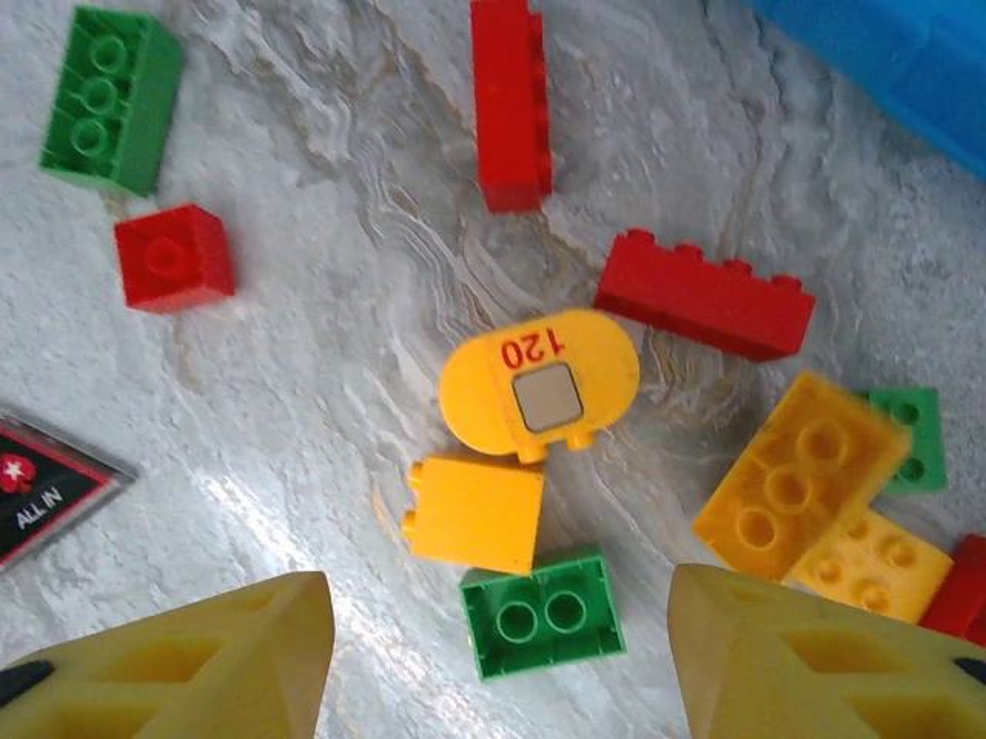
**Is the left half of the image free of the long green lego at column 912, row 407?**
Yes.

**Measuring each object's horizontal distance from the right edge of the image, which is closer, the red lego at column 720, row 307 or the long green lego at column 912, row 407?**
The long green lego.

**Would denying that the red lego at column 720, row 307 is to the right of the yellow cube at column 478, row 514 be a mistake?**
Yes.

